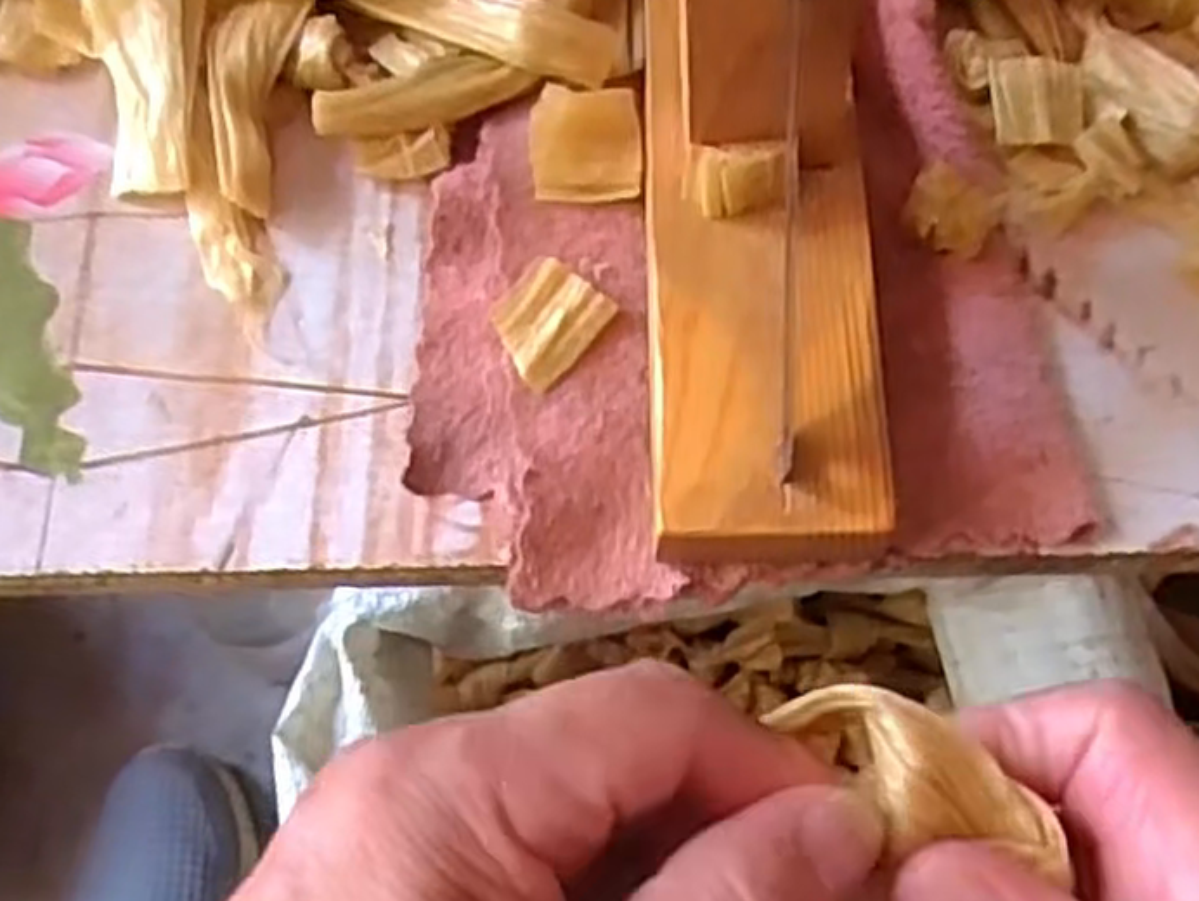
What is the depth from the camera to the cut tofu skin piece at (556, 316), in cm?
27.6
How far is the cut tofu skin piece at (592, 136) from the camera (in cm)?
28.6
